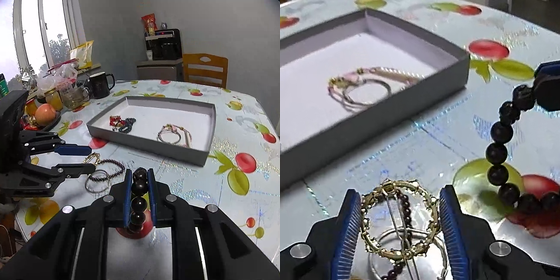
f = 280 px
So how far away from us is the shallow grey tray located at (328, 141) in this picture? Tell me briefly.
I'd estimate 19.8cm.
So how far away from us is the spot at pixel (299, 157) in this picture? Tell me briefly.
I'd estimate 18.8cm.
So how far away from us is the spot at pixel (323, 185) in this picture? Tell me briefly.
I'd estimate 20.0cm.
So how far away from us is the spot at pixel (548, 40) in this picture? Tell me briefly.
I'd estimate 37.0cm.
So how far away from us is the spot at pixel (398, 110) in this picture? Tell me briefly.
I'd estimate 23.2cm.
